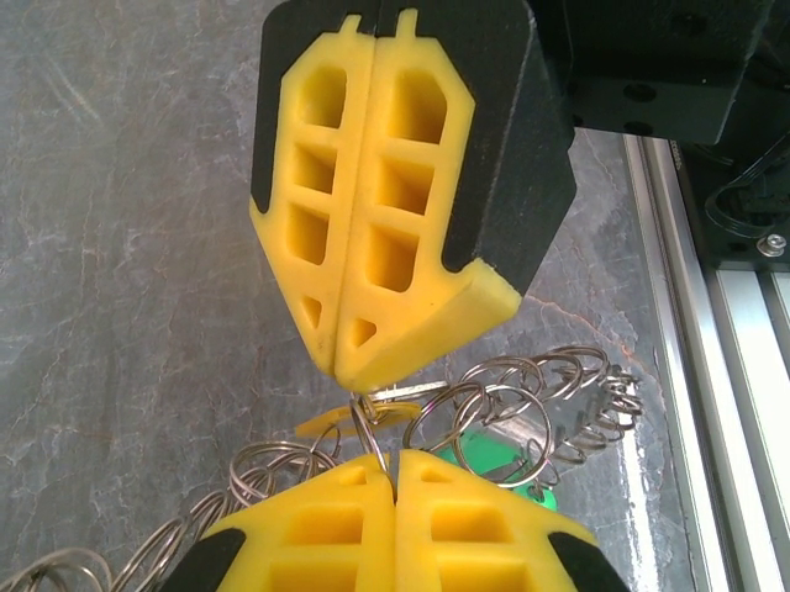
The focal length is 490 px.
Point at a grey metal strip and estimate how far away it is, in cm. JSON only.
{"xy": [756, 558], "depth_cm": 21.2}
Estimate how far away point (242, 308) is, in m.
0.297
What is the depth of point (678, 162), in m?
0.324
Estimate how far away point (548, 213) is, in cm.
9.6
